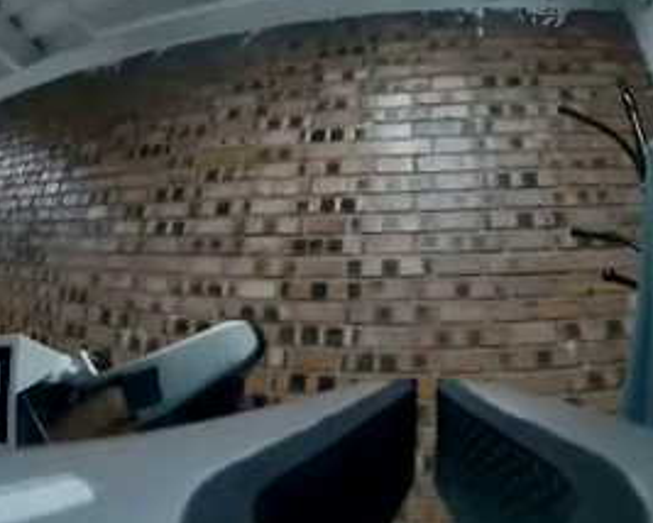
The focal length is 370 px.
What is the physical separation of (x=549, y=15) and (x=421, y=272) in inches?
42.73

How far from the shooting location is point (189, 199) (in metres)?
1.20

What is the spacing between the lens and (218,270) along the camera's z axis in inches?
43.31

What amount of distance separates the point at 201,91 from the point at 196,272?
0.71 metres

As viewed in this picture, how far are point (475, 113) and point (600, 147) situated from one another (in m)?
0.40

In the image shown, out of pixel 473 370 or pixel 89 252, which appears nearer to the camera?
pixel 473 370

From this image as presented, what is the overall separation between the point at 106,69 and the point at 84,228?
86.6cm

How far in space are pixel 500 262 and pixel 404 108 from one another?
0.56 metres

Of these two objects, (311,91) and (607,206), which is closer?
(607,206)

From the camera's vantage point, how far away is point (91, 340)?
3.912 feet

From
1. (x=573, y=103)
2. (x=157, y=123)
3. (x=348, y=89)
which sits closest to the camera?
(x=573, y=103)

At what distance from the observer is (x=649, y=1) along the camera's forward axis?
0.73 m

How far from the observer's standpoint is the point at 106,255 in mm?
1258

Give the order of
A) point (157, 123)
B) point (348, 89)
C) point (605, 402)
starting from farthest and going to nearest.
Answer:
point (157, 123), point (348, 89), point (605, 402)

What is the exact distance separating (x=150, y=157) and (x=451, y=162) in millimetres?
1065

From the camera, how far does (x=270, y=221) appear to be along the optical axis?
1.09m

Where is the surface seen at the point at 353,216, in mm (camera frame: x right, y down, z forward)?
(72, -123, 1014)

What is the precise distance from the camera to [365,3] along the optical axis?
1.25m

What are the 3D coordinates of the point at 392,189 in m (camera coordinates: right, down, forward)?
(0.179, -0.199, 1.001)

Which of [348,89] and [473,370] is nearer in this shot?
[473,370]

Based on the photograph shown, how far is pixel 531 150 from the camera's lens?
902 millimetres

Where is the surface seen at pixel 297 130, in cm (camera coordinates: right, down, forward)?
(-10.5, -41.3, 115.2)

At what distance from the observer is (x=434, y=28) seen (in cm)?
112.0
